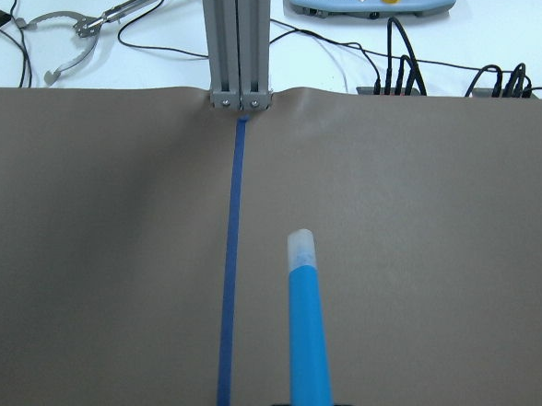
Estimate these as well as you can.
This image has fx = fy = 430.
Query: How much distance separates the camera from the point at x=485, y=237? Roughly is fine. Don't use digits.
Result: Three hundred ninety millimetres
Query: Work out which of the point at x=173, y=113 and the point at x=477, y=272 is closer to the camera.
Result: The point at x=477, y=272
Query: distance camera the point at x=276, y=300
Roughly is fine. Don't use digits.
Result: Three hundred forty-five millimetres
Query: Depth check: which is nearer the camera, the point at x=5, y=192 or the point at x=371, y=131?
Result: The point at x=5, y=192
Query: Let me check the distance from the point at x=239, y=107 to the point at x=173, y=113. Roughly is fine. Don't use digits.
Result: Seventy-three millimetres
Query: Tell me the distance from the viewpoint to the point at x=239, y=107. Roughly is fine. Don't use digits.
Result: Four hundred fifty-one millimetres
